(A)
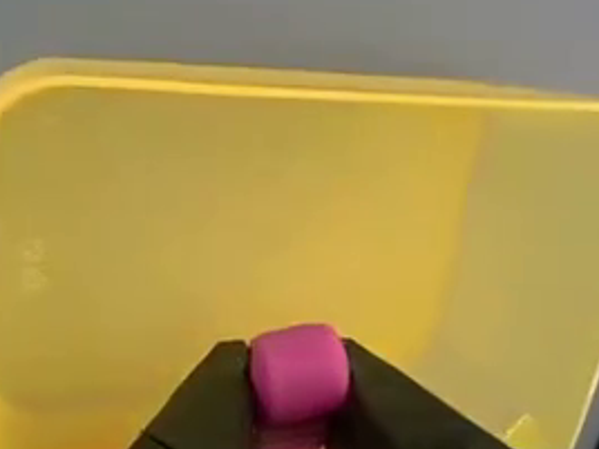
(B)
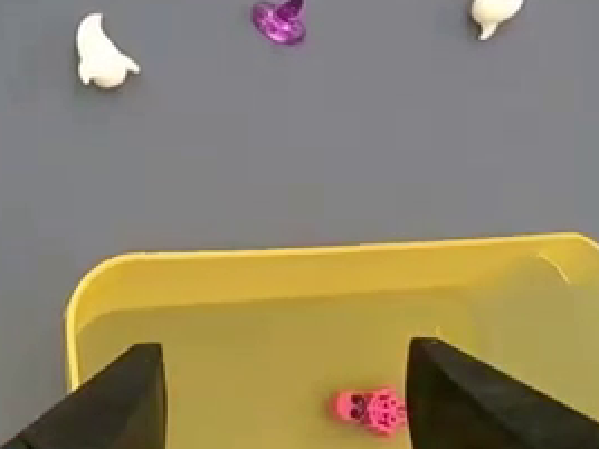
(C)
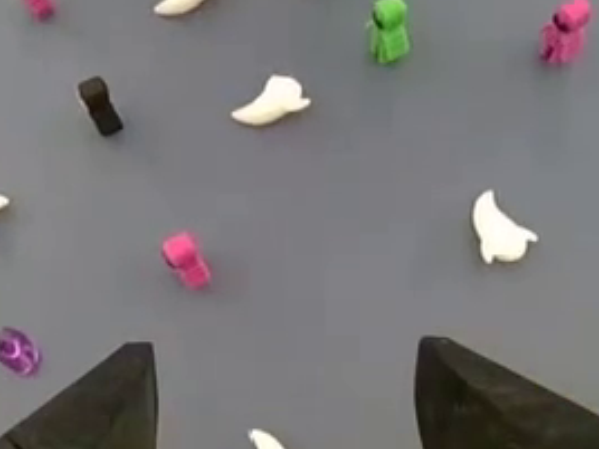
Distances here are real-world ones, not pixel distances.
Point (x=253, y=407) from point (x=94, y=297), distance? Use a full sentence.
The distance separating point (x=253, y=407) and point (x=94, y=297) is roughly 0.081 m.

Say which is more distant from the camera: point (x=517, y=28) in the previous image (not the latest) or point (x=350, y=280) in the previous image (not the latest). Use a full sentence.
Between point (x=517, y=28) in the previous image (not the latest) and point (x=350, y=280) in the previous image (not the latest), the greater distance from the camera belongs to point (x=517, y=28) in the previous image (not the latest).

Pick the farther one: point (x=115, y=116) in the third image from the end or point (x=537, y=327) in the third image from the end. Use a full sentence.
Given point (x=115, y=116) in the third image from the end and point (x=537, y=327) in the third image from the end, the farther one from the lens is point (x=537, y=327) in the third image from the end.

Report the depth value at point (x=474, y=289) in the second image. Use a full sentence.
Point (x=474, y=289) in the second image lies at roughly 0.303 m from the camera.

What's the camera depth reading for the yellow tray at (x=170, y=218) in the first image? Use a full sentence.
The yellow tray at (x=170, y=218) in the first image sits 0.222 m from the camera.

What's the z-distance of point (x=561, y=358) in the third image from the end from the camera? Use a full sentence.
The photo places point (x=561, y=358) in the third image from the end at a depth of 0.243 m.

